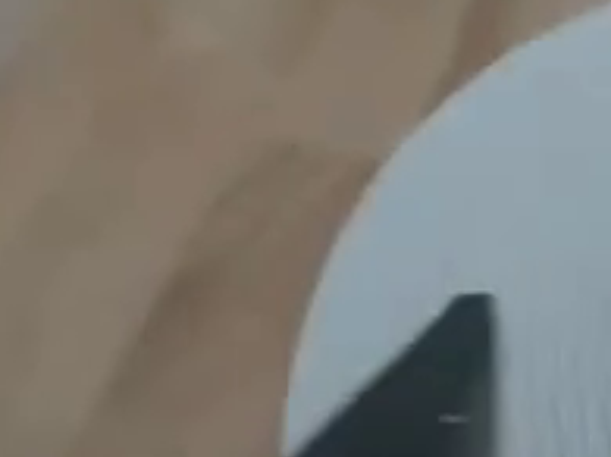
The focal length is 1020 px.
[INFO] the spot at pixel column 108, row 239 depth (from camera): 276 mm
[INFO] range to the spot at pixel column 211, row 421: 234 mm
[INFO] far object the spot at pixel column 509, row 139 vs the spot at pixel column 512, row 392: the spot at pixel column 509, row 139
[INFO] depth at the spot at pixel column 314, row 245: 267 mm
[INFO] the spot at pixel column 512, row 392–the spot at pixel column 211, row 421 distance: 67 mm
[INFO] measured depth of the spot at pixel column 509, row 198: 268 mm
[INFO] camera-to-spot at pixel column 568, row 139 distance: 281 mm
